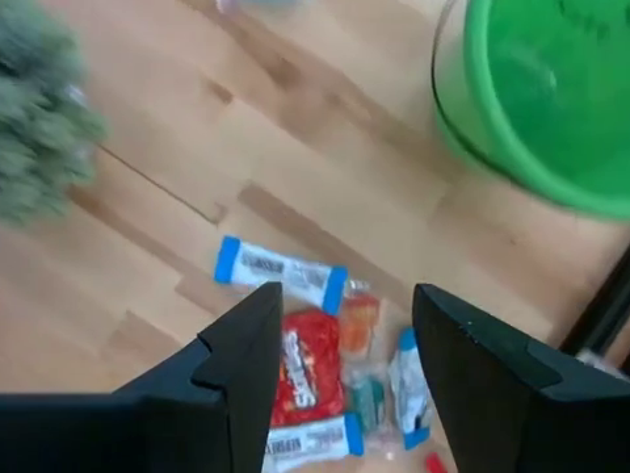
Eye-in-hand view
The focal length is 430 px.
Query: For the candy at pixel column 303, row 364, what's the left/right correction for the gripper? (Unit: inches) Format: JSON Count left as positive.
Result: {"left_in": 0.9}
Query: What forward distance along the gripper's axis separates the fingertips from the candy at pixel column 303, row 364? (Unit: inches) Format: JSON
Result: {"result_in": 6.8}
